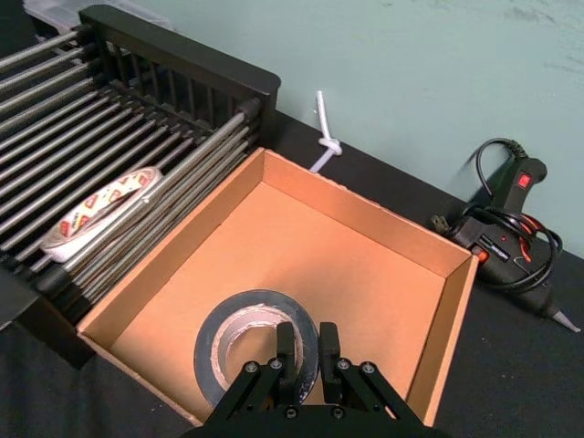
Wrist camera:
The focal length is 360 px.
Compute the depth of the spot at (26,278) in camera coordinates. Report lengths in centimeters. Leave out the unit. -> 24.4
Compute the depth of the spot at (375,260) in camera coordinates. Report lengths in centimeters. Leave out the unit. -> 30.7
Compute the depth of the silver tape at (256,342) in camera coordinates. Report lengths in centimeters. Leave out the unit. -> 25.2
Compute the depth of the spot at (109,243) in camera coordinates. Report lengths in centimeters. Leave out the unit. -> 21.2
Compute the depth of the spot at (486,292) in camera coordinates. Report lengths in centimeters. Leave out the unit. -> 30.1
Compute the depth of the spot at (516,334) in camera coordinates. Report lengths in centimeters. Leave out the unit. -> 28.0
